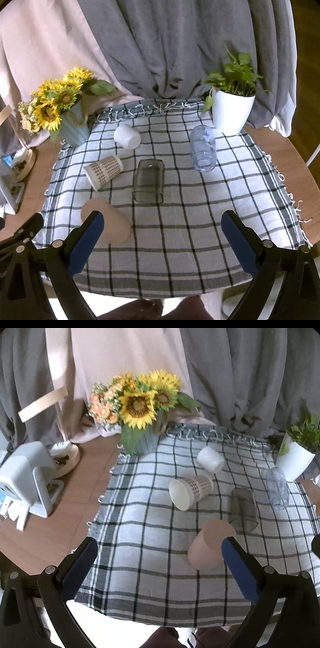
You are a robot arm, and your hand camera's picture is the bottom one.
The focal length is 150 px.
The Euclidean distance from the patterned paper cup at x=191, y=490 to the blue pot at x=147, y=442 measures 23.5cm.
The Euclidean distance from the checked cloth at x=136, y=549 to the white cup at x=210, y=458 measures 30.5cm.
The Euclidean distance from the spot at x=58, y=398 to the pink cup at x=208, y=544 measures 51.1cm.
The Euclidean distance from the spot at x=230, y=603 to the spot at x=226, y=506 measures 23.3cm.
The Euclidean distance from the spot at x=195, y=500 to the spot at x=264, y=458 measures 40.5cm.
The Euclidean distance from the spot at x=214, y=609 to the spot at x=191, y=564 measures 11.2cm.
